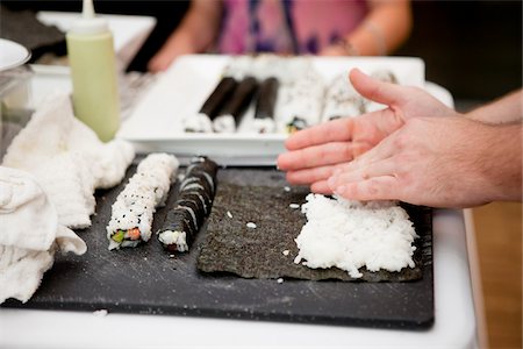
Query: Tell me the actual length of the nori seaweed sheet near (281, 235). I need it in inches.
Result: 8.3 inches
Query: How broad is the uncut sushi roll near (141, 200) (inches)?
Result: 1.4 inches
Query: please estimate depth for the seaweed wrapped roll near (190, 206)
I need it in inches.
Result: 43.1 inches
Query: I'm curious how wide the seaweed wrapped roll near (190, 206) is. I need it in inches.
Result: 1.3 inches
